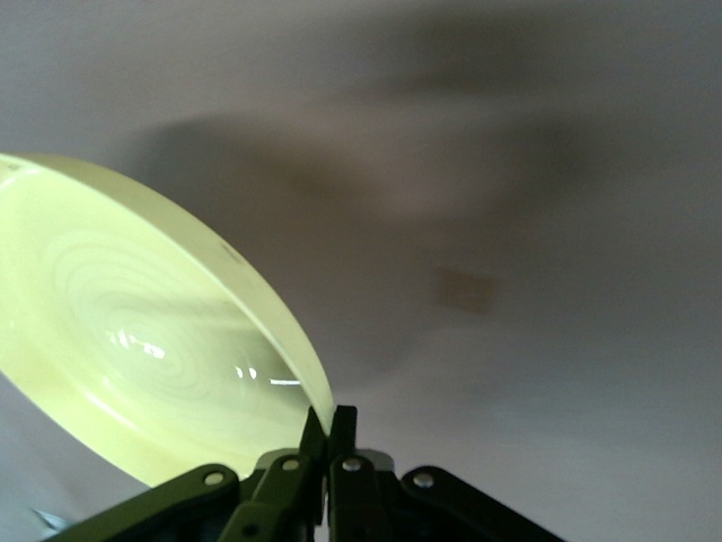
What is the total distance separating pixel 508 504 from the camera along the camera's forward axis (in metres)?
0.287

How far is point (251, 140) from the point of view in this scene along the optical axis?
0.716ft

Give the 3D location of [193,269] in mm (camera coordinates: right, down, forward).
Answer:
(-57, -1, 147)

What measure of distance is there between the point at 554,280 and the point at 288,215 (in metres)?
0.137

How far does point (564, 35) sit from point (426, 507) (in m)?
0.159

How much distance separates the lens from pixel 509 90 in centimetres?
16.9

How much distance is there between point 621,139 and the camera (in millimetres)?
164

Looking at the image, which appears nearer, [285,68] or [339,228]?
[285,68]

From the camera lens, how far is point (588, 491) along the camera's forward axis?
0.261m

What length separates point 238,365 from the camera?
0.171 metres

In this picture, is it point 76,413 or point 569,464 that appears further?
point 569,464

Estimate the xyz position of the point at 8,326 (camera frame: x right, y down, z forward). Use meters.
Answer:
(-0.154, 0.024, 0.188)

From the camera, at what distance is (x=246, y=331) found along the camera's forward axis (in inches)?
6.16

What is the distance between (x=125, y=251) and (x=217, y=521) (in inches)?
3.77

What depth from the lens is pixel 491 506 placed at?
0.099 meters

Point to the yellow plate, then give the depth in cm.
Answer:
[147, 350], 18.5 cm

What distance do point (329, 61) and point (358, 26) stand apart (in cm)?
1.9

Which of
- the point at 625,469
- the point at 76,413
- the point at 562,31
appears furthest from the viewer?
the point at 625,469
